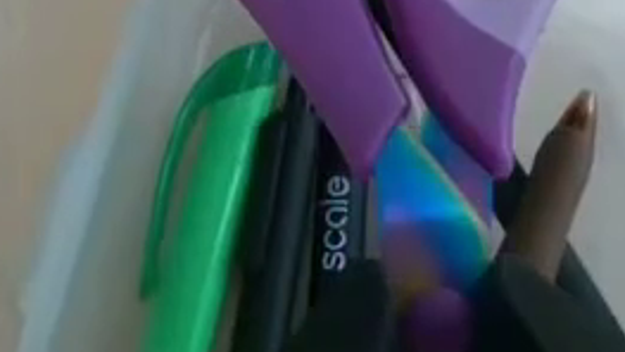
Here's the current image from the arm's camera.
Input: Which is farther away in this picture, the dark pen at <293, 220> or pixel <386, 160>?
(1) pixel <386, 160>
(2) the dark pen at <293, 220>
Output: 2
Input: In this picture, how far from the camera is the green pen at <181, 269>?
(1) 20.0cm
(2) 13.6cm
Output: 2
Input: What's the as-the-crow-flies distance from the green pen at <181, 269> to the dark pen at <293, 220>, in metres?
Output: 0.021m
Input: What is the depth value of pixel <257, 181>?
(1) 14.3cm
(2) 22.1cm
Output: 1
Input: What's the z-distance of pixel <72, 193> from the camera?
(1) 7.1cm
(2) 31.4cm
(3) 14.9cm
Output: 3
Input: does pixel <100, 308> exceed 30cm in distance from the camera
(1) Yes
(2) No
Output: 2
